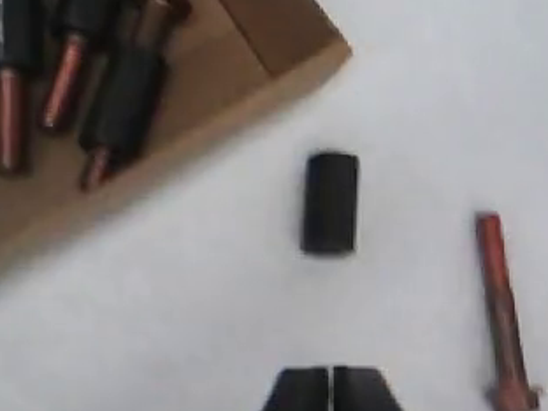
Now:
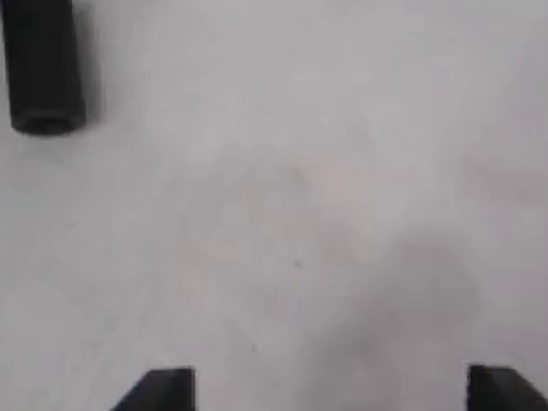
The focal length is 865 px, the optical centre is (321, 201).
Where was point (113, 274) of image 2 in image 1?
hidden
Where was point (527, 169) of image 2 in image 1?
out of view
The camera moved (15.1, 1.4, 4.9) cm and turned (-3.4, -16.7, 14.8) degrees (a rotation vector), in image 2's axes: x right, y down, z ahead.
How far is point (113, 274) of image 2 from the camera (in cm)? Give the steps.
Match in image 1: hidden, so can't triangulate
Depth: about 22.8 cm
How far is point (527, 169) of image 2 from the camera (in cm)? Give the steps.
Match in image 1: out of view, so can't triangulate
Depth: about 24.0 cm
